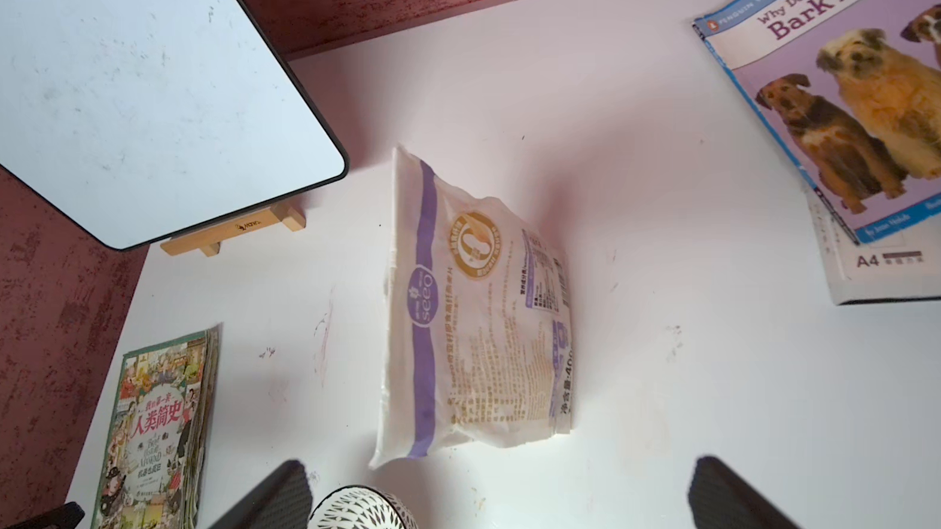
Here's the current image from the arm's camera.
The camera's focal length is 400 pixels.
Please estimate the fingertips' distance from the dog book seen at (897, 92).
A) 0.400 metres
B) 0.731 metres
A
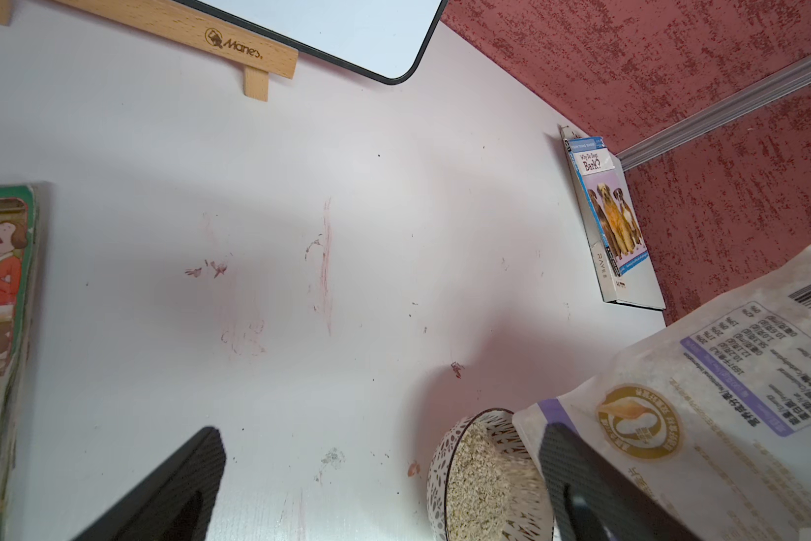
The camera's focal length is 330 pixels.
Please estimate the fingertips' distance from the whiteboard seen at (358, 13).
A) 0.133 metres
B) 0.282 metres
B
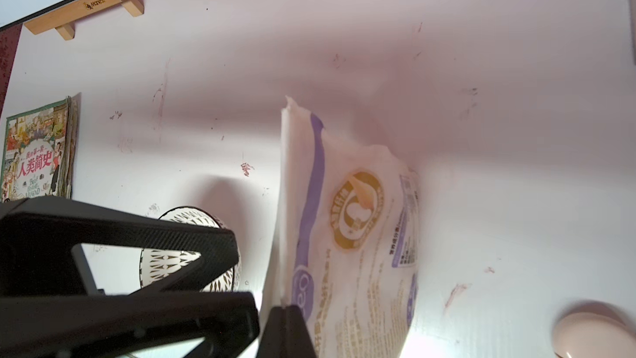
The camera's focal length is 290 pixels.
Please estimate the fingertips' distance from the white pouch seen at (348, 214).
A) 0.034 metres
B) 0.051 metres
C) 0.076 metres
B
